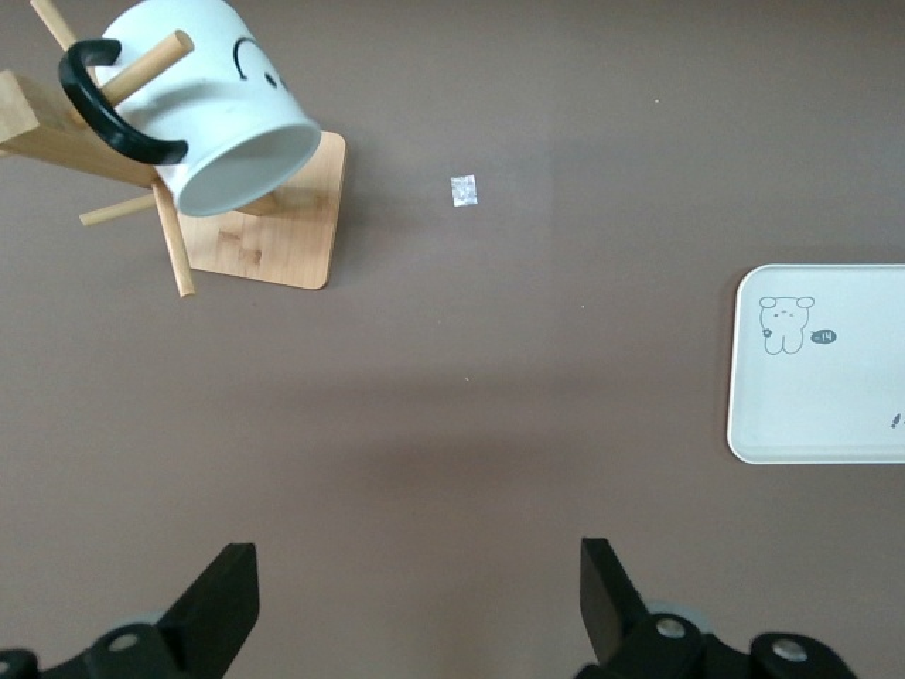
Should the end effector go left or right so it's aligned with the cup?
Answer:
Left
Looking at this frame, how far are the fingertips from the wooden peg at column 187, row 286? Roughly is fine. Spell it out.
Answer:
Twenty-five centimetres
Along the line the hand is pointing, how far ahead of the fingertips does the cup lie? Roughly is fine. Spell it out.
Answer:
Twelve centimetres
